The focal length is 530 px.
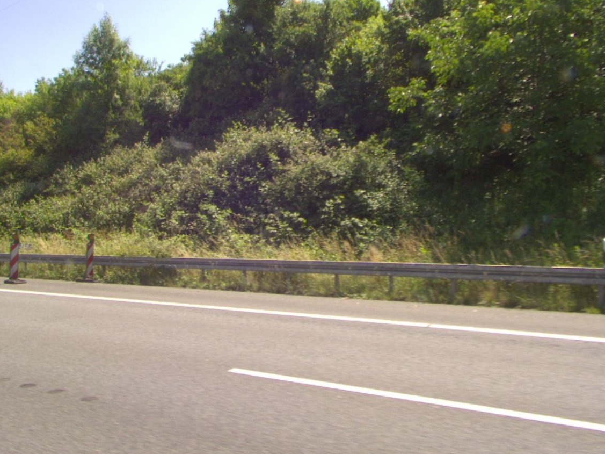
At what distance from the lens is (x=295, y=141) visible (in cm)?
2082

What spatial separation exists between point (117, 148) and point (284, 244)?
1548 centimetres

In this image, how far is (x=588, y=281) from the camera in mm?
10961

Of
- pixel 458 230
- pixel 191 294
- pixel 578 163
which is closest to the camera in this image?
pixel 191 294

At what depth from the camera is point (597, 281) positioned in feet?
35.8

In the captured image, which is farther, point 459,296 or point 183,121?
point 183,121

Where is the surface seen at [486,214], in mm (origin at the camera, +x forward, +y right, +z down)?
(16276, 5310, -353)

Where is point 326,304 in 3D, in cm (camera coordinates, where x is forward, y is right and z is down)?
(1135, 49, 158)

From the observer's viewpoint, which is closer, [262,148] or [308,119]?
[262,148]

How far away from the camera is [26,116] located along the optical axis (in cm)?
3048

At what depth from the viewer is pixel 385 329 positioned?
8.55 meters

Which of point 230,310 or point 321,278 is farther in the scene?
point 321,278

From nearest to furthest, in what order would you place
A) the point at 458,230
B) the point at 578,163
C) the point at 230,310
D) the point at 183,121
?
the point at 230,310 < the point at 458,230 < the point at 578,163 < the point at 183,121

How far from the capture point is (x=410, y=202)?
54.3 feet

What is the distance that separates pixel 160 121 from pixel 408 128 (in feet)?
47.0

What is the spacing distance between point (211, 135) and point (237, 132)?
526 cm

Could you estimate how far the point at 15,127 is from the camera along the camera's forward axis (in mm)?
32591

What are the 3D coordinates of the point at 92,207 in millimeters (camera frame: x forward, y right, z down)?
(22603, -9399, -844)

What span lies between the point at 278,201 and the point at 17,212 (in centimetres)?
1451

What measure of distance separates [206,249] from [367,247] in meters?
5.16

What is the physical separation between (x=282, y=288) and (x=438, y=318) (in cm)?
472

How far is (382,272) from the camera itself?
12.6m

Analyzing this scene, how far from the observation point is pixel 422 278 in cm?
1220
